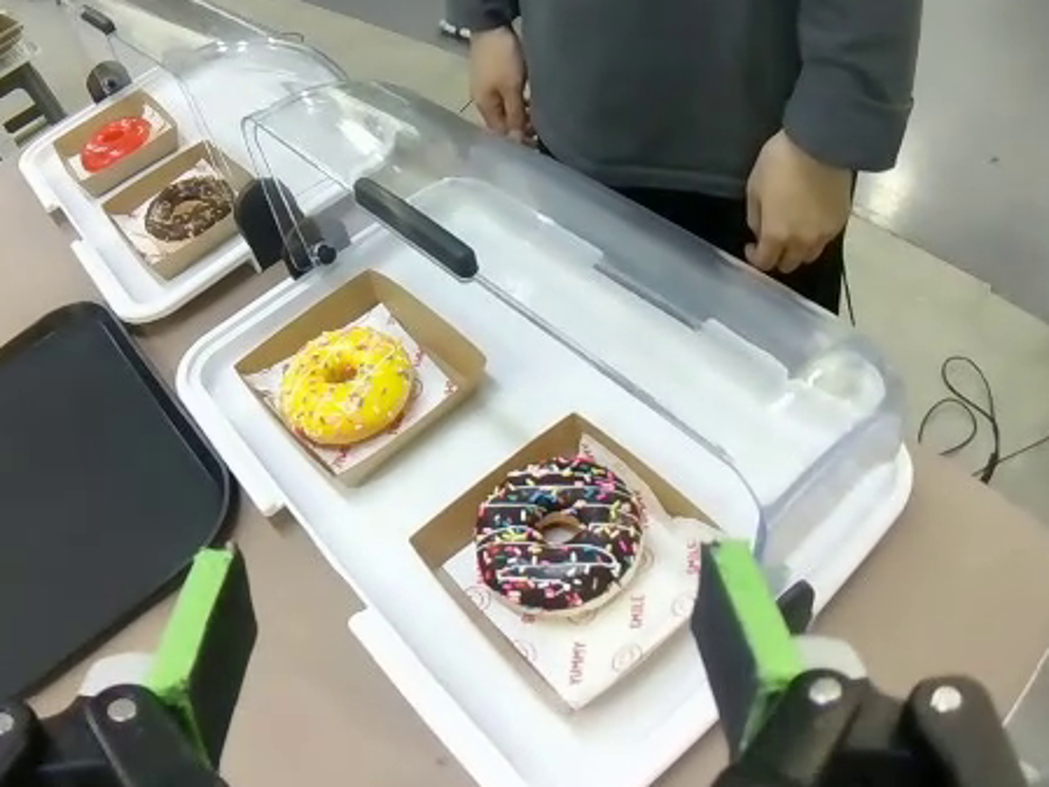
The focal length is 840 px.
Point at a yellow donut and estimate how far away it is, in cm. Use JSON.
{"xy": [349, 384], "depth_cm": 55.3}
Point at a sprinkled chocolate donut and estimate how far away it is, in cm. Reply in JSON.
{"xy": [566, 493], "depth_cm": 45.5}
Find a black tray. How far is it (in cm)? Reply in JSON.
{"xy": [57, 489], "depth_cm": 59.7}
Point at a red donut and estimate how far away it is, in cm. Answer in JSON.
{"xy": [124, 134], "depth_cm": 89.0}
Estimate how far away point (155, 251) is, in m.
0.742
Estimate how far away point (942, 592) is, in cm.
39.2
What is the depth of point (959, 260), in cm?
149.0
